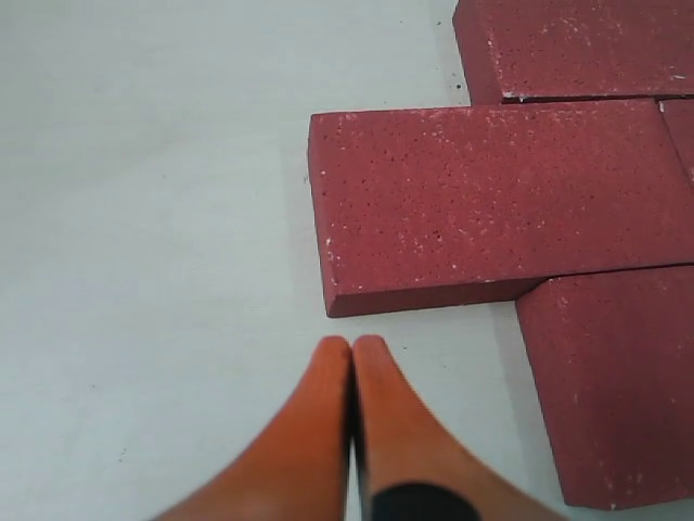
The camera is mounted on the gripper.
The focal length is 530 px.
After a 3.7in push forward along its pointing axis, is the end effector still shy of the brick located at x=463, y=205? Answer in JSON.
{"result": true}
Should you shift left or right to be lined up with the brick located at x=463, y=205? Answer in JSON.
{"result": "right"}
